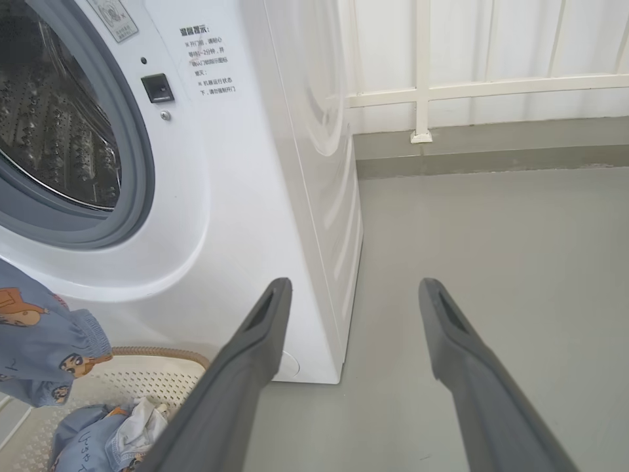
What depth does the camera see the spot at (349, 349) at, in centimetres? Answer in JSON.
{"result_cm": 55.0}
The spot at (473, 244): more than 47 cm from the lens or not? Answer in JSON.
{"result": true}
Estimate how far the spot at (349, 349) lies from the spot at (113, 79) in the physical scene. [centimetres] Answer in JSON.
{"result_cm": 47.8}
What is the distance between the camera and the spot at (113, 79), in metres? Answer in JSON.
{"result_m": 0.276}
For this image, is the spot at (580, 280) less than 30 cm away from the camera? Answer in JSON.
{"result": false}
